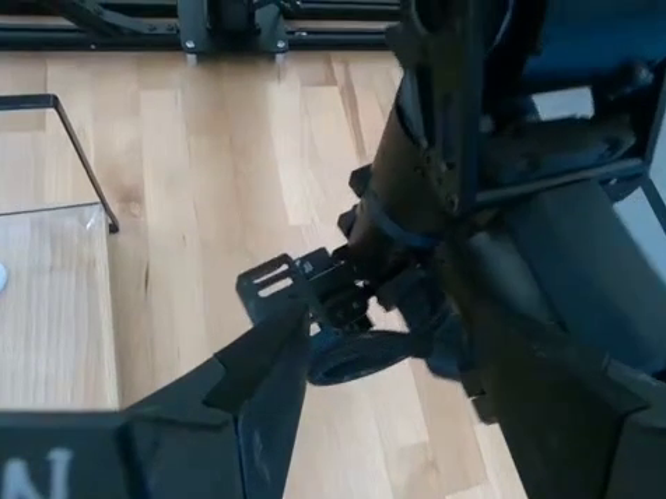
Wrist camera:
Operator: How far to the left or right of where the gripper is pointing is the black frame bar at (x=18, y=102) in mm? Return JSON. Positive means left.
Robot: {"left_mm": 214}
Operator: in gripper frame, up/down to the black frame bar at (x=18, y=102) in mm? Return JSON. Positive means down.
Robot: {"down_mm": -44}
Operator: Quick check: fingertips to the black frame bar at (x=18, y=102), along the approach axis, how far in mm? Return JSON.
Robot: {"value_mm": 197}
